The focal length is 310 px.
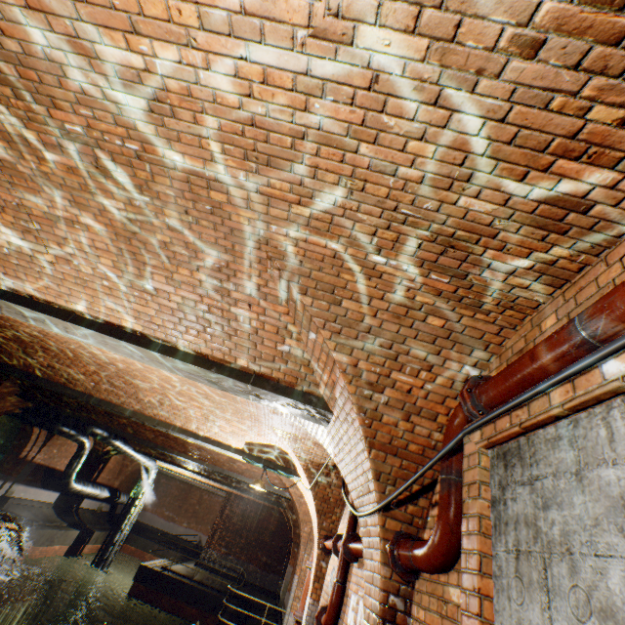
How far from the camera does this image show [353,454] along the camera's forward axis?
354 cm

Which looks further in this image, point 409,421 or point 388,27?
point 409,421

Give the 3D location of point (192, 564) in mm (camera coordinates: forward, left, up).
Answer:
(17734, 6789, -14326)

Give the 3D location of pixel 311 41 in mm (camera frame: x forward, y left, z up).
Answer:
(1391, 7, 1206)

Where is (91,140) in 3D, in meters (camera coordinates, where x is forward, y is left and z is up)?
(2.27, 1.60, 1.25)

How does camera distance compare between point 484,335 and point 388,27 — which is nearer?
point 388,27

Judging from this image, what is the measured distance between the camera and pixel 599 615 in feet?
3.78

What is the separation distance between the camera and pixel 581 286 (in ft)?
6.17

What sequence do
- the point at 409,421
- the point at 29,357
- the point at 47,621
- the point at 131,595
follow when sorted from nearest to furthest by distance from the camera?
the point at 409,421, the point at 29,357, the point at 131,595, the point at 47,621

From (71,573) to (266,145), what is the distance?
2736cm

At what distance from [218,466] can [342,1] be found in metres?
13.6

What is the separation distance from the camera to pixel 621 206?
1.57 metres

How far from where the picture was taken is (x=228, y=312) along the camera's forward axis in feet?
10.8

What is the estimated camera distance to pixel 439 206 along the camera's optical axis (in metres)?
1.86

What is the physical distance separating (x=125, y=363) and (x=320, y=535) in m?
5.64

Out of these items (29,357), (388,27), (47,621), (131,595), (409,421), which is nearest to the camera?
(388,27)

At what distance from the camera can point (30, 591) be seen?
15656 mm

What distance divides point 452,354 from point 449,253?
1.01 m

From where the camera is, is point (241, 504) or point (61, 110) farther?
point (241, 504)

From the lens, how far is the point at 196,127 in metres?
1.94

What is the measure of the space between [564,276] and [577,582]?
159 centimetres

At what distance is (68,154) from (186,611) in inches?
814

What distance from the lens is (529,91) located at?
4.27ft
